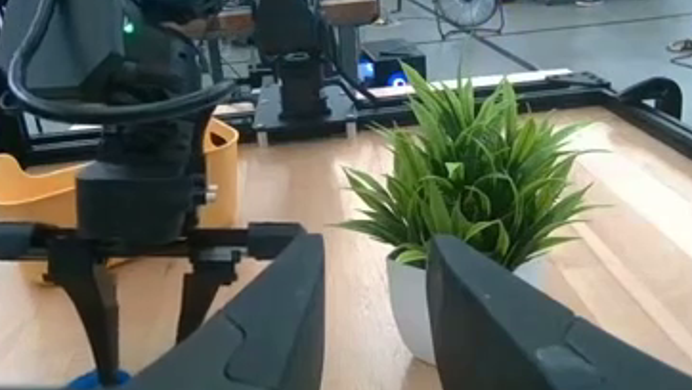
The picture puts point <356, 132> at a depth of 73 cm.
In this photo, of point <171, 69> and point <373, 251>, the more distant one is point <373, 251>.
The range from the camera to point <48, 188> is 56 cm.
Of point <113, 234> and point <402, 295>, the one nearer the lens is point <113, 234>.
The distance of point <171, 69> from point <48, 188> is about 32 cm.
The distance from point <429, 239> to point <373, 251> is 16 cm.
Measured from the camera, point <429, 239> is 31 cm away.
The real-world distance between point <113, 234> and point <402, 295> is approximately 15 cm.
